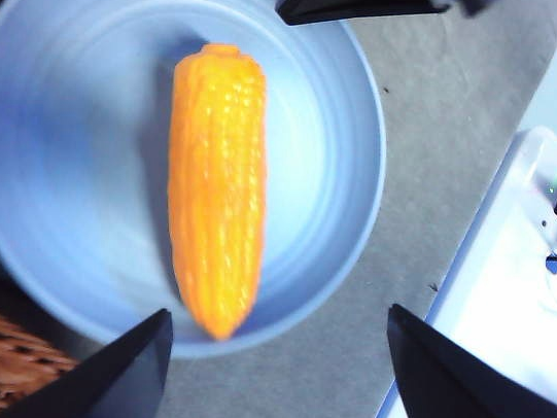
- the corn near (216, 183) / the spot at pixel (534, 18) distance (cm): 39
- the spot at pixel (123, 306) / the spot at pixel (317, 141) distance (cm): 15
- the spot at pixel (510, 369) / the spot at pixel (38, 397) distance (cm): 41
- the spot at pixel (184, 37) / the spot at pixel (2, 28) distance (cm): 9
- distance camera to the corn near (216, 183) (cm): 23
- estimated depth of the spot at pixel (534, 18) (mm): 443
